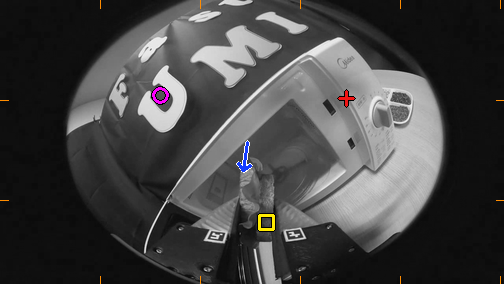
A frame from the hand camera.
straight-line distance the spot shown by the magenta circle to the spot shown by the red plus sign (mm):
683
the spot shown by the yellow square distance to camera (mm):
98
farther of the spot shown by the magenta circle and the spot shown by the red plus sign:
spot shown by the magenta circle
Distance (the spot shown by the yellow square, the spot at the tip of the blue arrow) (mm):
67
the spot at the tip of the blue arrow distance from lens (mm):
137
